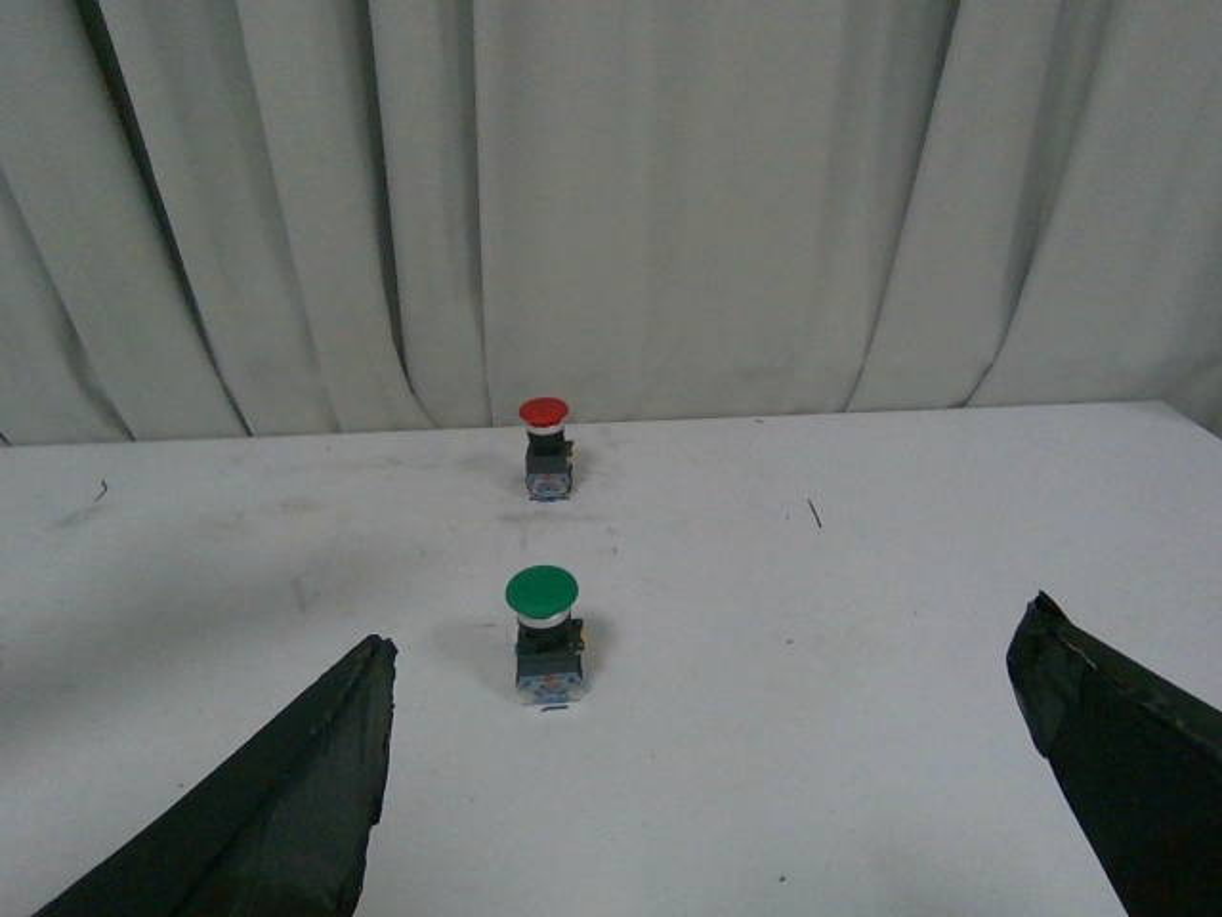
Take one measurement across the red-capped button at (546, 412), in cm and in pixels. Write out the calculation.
True span ≈ 3.6 cm
Endpoints: (520, 412), (568, 412)
Span in pixels = 568 - 520 = 48 px
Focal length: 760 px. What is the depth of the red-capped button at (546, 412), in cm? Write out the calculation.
Depth = focal length * true span / span in pixels = 760 * 3.6 / 48 = 57.0 cm
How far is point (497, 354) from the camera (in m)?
0.658
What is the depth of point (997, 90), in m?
0.549
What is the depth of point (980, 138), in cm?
56.6
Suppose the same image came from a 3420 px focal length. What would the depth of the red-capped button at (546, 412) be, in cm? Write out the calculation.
Depth = focal length * true span / span in pixels = 3420 * 3.6 / 48 = 256.5 cm
